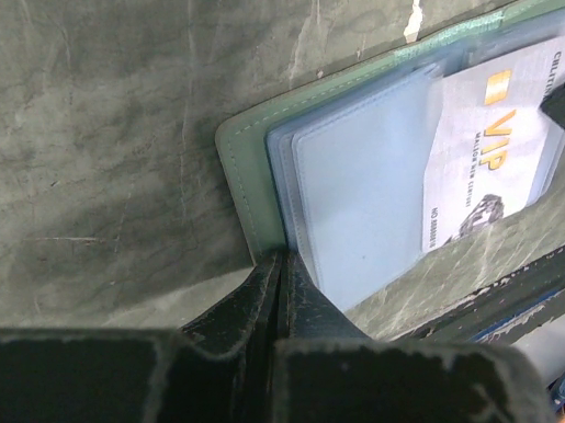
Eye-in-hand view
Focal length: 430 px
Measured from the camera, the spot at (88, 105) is 95 mm away.
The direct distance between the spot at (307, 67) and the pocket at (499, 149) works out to 89 mm.
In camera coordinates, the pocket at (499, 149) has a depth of 159 mm.
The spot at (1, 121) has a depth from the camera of 89 mm.
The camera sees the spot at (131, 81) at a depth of 97 mm.
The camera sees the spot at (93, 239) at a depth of 115 mm.
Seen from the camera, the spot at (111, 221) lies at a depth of 114 mm.
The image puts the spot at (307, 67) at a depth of 116 mm.
